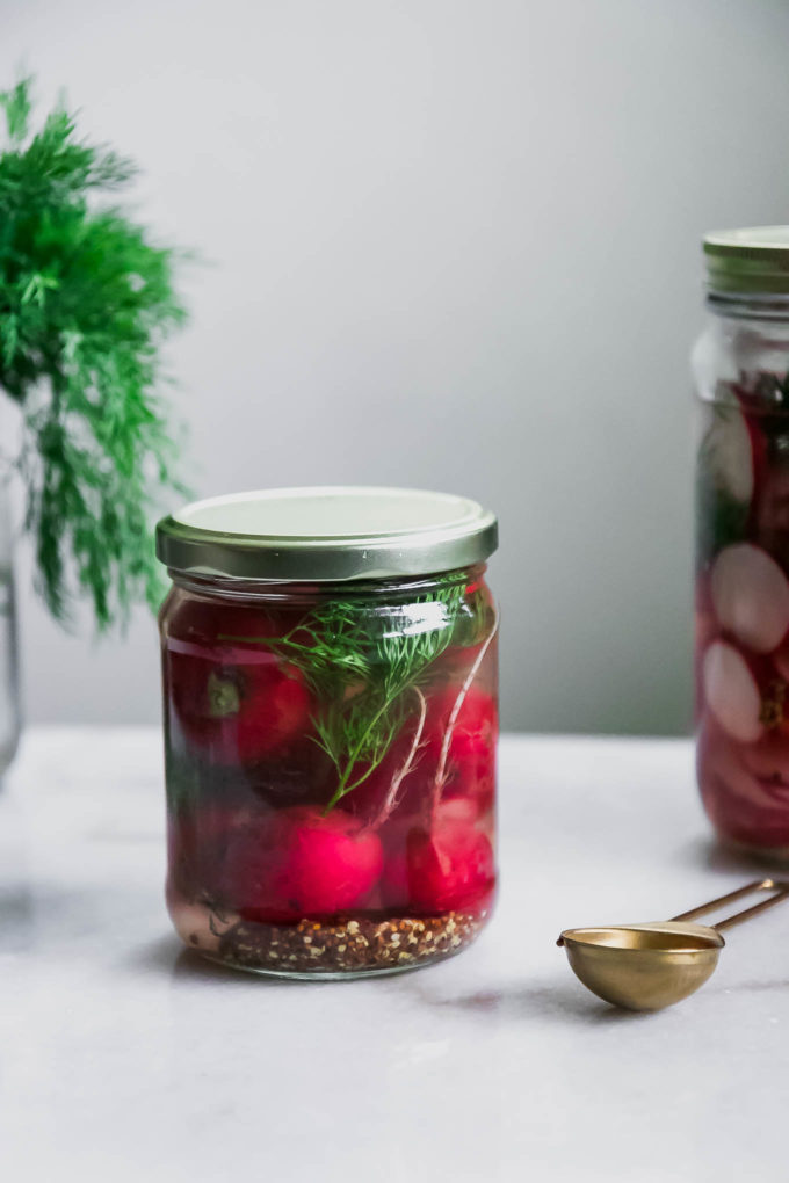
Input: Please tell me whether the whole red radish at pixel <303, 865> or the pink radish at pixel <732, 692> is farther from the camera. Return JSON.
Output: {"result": "pink radish"}
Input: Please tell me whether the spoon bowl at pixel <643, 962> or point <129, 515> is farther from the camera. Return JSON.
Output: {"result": "point <129, 515>"}
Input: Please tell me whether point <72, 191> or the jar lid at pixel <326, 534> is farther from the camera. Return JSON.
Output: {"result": "point <72, 191>"}
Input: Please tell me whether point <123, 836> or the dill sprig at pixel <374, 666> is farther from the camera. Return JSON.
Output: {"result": "point <123, 836>"}
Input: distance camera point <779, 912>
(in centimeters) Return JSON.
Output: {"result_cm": 60.2}
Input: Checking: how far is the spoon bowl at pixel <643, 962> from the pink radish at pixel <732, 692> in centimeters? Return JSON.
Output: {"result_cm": 11.7}
